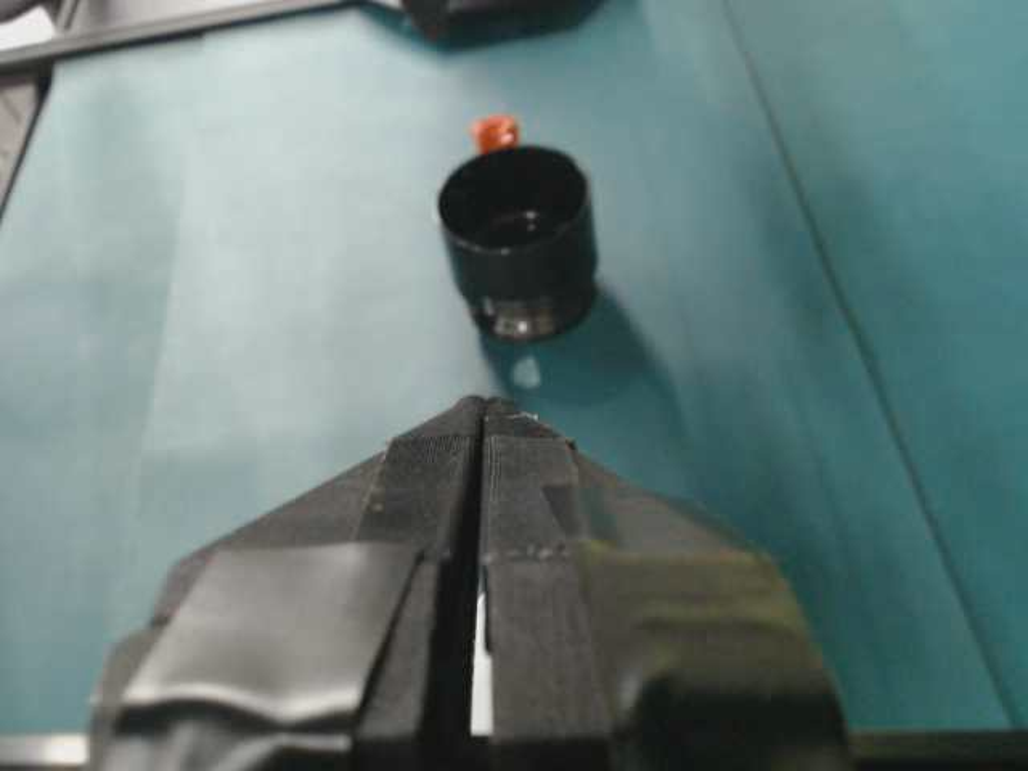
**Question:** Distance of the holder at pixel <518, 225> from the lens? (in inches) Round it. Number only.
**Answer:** 20

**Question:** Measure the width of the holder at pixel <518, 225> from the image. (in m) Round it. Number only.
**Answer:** 0.07

